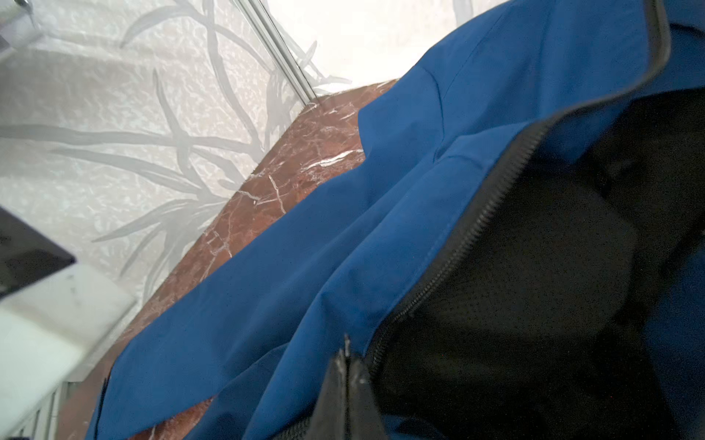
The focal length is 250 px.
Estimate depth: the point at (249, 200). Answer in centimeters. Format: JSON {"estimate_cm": 46.0}
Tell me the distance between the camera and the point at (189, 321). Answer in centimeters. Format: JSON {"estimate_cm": 31.4}
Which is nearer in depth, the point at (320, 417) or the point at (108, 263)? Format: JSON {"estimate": "point at (320, 417)"}
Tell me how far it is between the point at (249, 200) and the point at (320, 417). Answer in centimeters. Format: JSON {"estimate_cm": 43.9}
